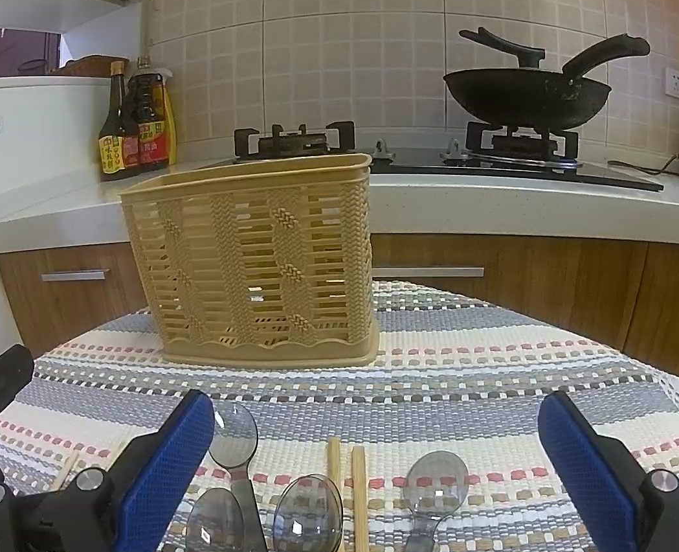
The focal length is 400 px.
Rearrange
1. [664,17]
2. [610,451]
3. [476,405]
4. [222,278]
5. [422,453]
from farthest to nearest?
[664,17]
[222,278]
[476,405]
[422,453]
[610,451]

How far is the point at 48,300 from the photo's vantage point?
513 millimetres

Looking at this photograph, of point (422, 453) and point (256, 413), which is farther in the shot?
point (256, 413)

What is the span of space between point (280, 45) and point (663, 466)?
3.445ft

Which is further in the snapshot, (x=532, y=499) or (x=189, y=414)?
(x=532, y=499)

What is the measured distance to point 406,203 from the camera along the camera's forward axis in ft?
1.28

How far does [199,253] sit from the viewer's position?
10.57 inches

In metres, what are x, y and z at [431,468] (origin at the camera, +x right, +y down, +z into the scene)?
(0.049, 0.106, 0.197)

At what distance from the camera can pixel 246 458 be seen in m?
0.21

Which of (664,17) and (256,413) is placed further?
(664,17)

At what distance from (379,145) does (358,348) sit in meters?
0.33

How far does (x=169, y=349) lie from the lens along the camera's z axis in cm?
31.3

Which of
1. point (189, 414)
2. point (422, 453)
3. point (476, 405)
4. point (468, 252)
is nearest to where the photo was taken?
point (189, 414)

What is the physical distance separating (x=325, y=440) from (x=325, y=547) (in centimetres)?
8.0

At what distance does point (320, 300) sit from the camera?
0.28m

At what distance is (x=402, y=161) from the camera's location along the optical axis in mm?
532

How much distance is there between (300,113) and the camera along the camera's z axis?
3.054ft

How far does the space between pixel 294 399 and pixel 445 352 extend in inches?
4.75

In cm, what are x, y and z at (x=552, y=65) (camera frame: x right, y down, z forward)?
(52.3, -54.2, 80.2)

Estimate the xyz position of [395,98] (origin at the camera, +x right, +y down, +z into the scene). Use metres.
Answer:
(0.129, -0.432, 0.892)

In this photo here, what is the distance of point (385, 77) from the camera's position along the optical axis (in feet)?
2.87

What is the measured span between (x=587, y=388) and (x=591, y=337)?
10.31 inches

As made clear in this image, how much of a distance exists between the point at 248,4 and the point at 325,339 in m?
0.95
